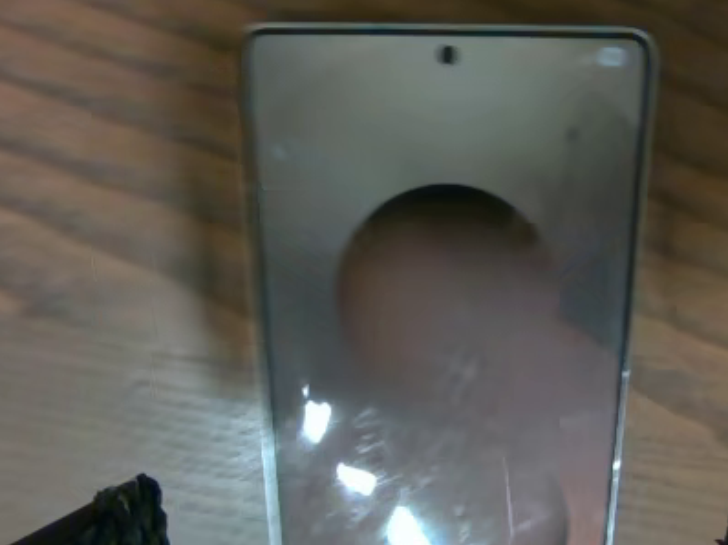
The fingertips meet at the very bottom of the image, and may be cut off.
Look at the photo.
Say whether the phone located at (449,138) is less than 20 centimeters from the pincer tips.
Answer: yep
